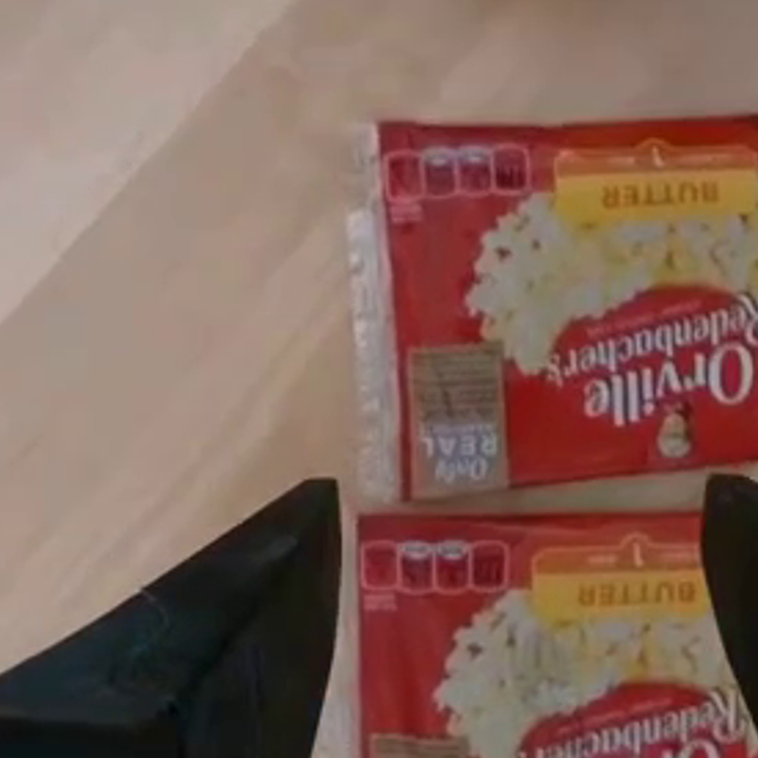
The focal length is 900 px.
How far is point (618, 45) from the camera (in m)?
0.272
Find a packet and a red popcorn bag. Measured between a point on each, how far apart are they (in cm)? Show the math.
Packet: pixel (560, 742), depth ~ 24.9 cm
Red popcorn bag: pixel (635, 312), depth ~ 25.7 cm
Difference across the image ~ 12.3 cm
Depth difference = 25.7 - 24.9 = 0.8 cm
Straight-line distance = sqrt(difference across the image**2 + depth difference**2) = sqrt(12.3**2 + 0.8**2) = 12.3 cm
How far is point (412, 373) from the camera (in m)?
0.252
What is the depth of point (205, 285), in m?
0.251
